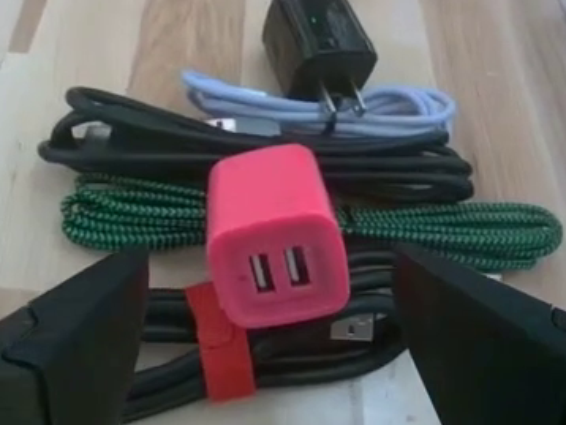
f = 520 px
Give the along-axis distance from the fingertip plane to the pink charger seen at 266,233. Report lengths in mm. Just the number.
14

